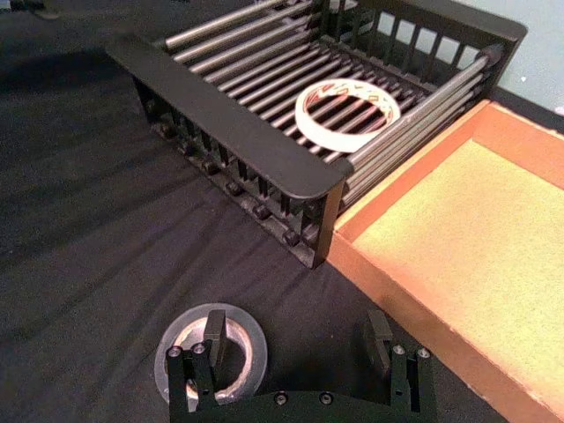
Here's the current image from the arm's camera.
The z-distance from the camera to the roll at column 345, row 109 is 33.0 cm.
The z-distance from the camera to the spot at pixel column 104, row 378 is 19.9 cm.
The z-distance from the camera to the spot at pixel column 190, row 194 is 28.4 cm.
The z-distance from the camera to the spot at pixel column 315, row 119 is 33.4 cm.
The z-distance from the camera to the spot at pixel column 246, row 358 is 18.5 cm.
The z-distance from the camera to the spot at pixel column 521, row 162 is 30.3 cm.
